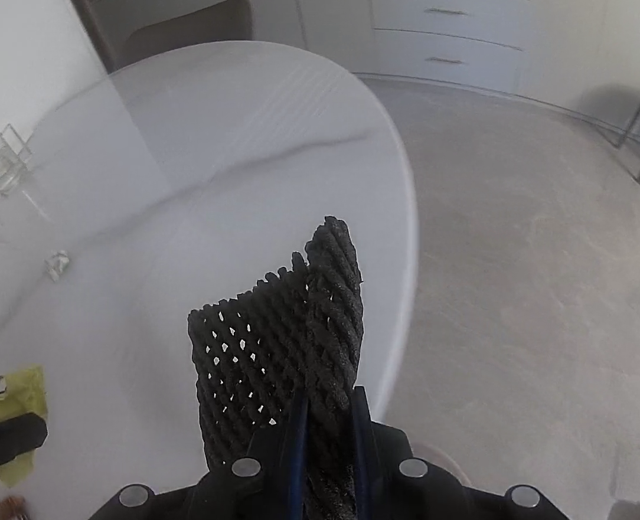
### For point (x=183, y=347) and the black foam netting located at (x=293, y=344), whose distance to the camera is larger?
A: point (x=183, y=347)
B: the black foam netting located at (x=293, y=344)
A

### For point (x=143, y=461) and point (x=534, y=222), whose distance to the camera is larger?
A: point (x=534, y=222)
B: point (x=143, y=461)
A

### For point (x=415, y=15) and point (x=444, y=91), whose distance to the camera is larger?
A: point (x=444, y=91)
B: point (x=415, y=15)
A

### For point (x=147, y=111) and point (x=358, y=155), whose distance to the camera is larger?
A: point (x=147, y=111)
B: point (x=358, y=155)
A

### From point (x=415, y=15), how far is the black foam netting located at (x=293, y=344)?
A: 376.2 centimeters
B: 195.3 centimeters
B

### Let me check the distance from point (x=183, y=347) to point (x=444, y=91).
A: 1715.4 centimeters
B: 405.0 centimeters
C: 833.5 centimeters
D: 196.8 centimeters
D

